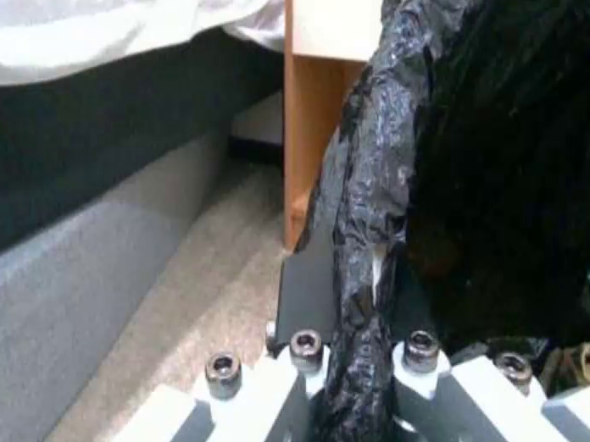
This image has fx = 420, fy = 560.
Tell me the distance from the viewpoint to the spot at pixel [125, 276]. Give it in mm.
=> 594
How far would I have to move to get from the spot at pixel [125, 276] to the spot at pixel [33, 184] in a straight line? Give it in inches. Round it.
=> 8
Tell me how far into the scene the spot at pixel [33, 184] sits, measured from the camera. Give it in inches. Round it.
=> 16
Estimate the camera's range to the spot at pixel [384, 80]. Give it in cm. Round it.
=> 11
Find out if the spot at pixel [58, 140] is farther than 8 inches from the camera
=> Yes.
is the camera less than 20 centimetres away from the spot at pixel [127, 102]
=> No.
